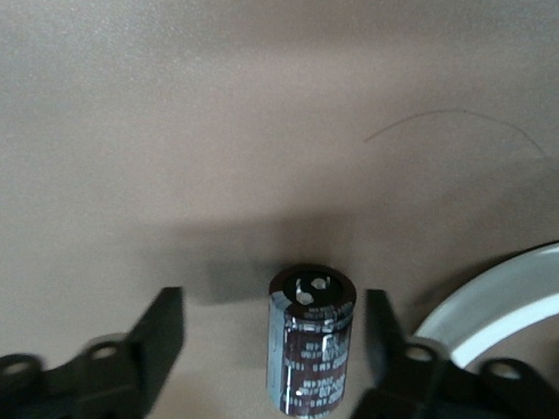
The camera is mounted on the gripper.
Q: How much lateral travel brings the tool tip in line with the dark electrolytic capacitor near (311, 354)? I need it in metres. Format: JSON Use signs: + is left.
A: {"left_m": -0.014}
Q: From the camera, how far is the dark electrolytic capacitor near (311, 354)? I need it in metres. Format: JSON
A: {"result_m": 0.145}
